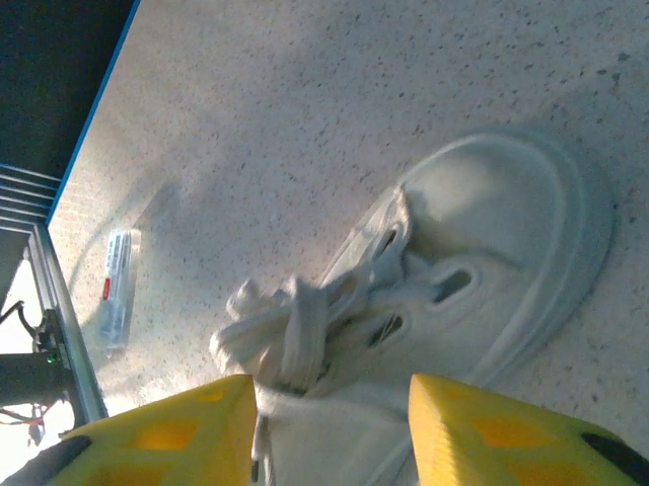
<question>If the shoe at (487, 254) had been mistakenly moved to exactly where the packet at (118, 289) is, which way would it need to go back in the image, left or right?</question>
<answer>Right</answer>
<question>Turn this photo upside down. Is the shoe at (487, 254) then to the left or right of the gripper?</question>
<answer>Left</answer>
<question>If the camera image were accidentally flipped horizontally twice, which side of the gripper would the packet at (118, 289) be on, left or right?</question>
<answer>Left</answer>
